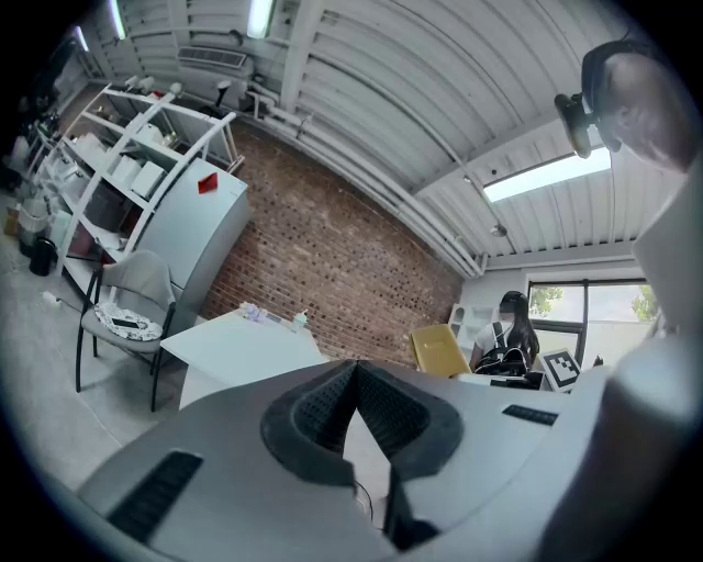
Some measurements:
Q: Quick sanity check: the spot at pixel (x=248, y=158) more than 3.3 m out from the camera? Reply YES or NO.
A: NO.
